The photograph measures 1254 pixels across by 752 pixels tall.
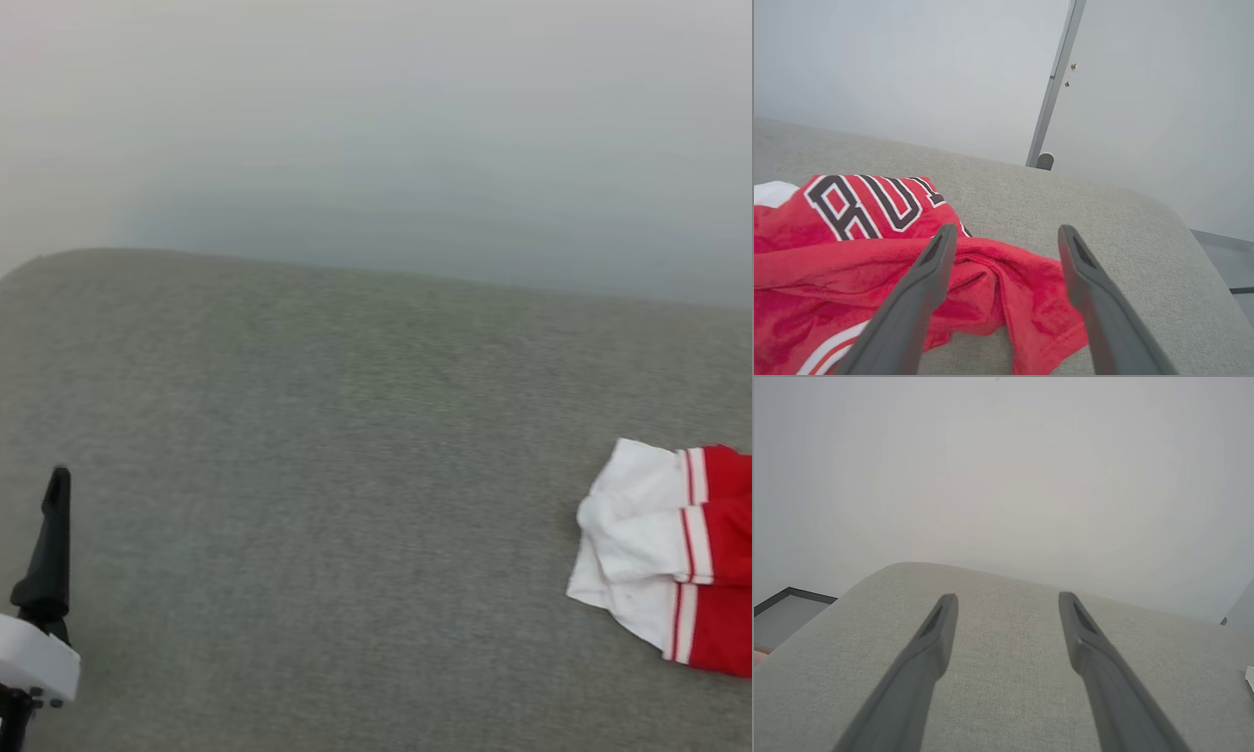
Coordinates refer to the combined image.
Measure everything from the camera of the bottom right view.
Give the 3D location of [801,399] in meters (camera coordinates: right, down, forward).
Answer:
(-0.481, -0.392, 0.582)

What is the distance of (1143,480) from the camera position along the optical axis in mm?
578

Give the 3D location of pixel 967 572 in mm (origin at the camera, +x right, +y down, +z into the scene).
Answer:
(-68, 16, 478)

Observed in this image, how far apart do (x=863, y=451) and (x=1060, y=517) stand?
51.7 centimetres

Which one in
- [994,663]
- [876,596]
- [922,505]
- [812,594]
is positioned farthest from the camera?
[812,594]

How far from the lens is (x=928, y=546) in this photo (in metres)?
0.740

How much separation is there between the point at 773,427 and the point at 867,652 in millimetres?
706

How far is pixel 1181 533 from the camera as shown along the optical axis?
0.629 metres

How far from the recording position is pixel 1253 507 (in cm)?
57.3

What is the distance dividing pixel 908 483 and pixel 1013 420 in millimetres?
305

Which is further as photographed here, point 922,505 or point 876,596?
point 922,505

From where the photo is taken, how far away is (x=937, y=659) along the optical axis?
0.268 feet

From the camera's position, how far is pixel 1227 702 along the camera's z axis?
28.3 cm

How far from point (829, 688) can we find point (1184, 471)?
0.734 metres

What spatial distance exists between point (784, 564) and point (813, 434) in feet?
1.513

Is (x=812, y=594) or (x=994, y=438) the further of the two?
(x=812, y=594)

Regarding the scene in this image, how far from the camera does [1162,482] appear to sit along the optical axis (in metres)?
0.576

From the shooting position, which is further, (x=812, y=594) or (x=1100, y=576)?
(x=812, y=594)

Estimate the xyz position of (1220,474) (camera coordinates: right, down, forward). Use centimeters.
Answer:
(49.3, -20.3, 55.0)

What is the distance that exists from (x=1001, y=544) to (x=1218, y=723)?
0.552 m

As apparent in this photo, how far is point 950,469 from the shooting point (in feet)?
2.044

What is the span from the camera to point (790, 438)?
63.1 cm

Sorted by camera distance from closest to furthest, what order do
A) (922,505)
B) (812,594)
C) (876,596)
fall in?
(876,596)
(922,505)
(812,594)
